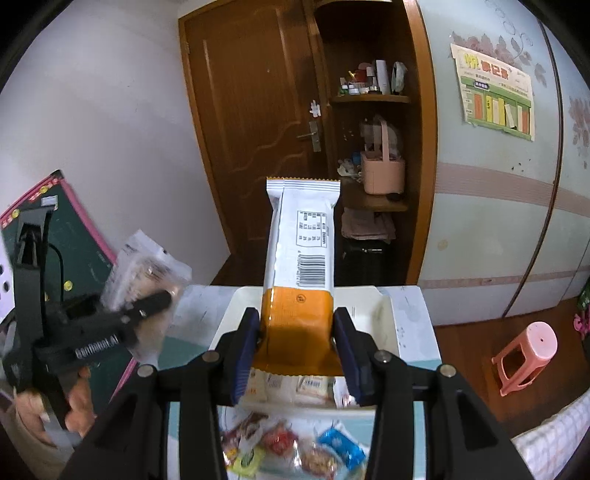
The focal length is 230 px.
Input: which is deeper the point at (265, 340) or the point at (464, 322)
Output: the point at (464, 322)
Input: which is deeper the point at (380, 225) or the point at (211, 221)
Output: the point at (211, 221)
Input: which is deeper the point at (185, 121) or the point at (231, 352)
Output: the point at (185, 121)
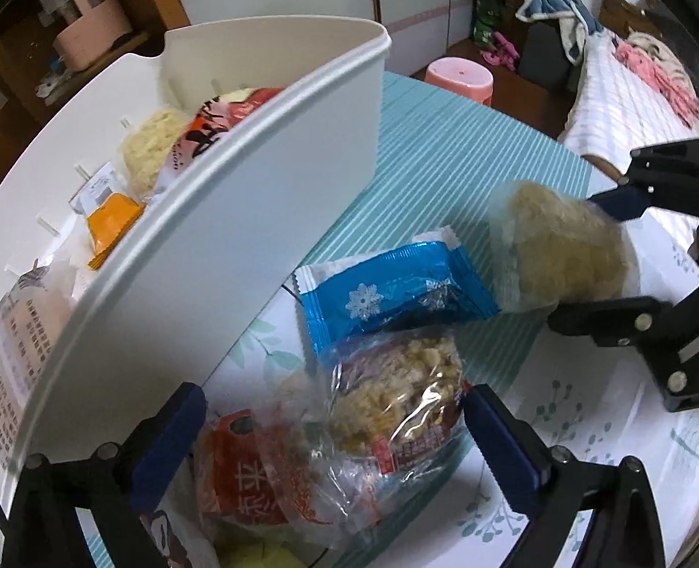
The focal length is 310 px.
Input: which is deeper the point at (359, 310) or the point at (347, 433)
Output: the point at (359, 310)
Input: which is deeper the point at (123, 134) or the point at (499, 393)
Output: the point at (123, 134)
Input: which is deeper the point at (577, 352) or the point at (418, 97)
Output: the point at (418, 97)
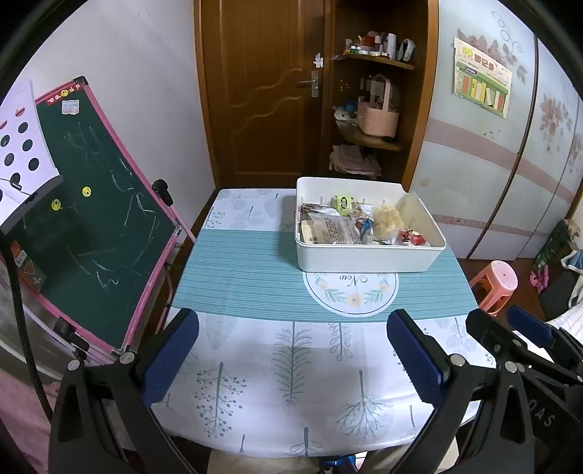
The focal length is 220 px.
Input: which is deeper the point at (344, 259) or the point at (199, 190)
Output: the point at (199, 190)
Input: which is deeper the point at (436, 199) or the point at (284, 281)
Output: the point at (436, 199)
Input: which is deeper the point at (115, 283) or the point at (345, 63)
Output: the point at (345, 63)
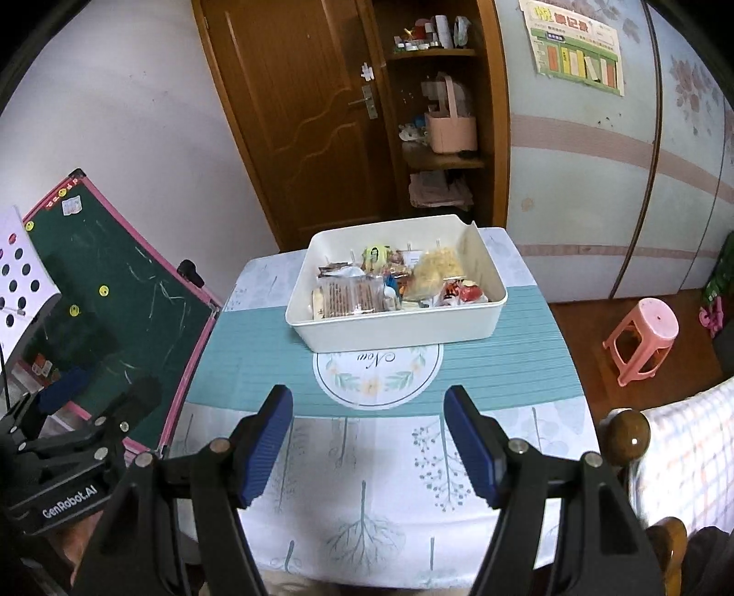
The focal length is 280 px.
Input: which is deeper the point at (603, 243) or the point at (274, 486)
Output: the point at (603, 243)
Input: which is deeper the point at (253, 216) or the point at (200, 220)
Output: the point at (253, 216)
Input: which is deeper the point at (369, 164) or the point at (550, 512)
Output: the point at (369, 164)
